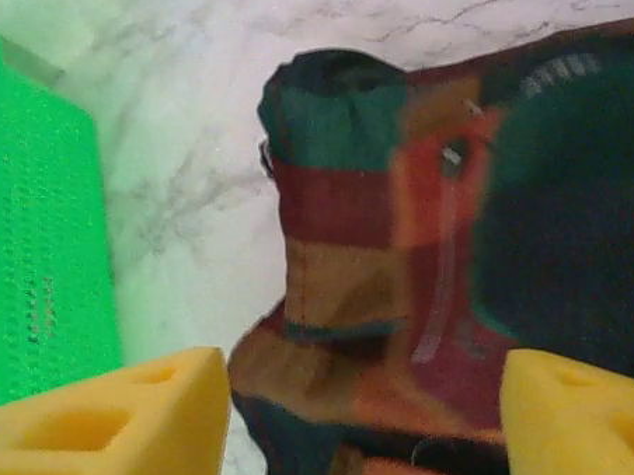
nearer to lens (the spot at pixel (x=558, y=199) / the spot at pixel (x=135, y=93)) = the spot at pixel (x=558, y=199)
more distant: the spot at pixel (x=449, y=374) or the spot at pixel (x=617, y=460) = the spot at pixel (x=449, y=374)
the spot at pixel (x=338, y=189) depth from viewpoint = 0.231 metres
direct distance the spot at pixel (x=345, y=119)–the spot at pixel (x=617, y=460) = 0.184 metres
